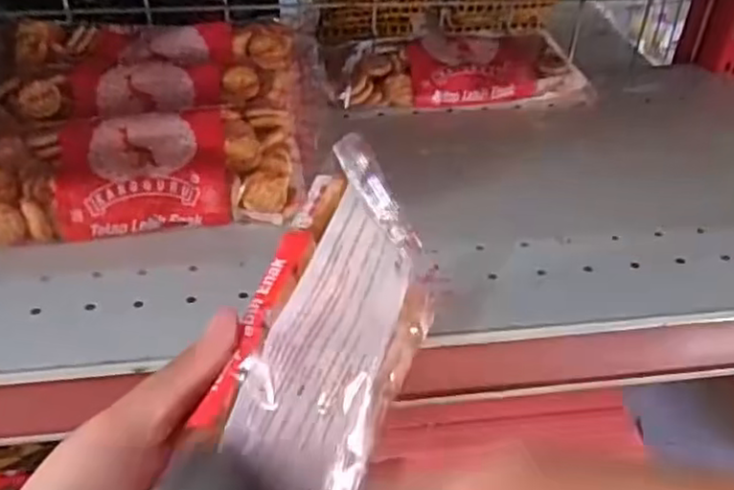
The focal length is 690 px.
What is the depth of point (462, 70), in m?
0.488
